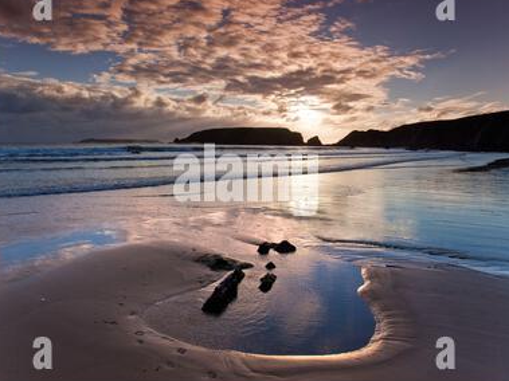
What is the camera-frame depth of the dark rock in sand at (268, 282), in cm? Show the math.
Edge pixels: (271, 273), (261, 292)
Real size across the view: about 30.2 cm
Size in the image = sqrt((271 - 261)^2 + (292 - 273)^2) = 21 px
Focal length: about 380 px
Depth = focal length * real size / size in the image = 380 * 30.2 / 21 = 546.5 cm
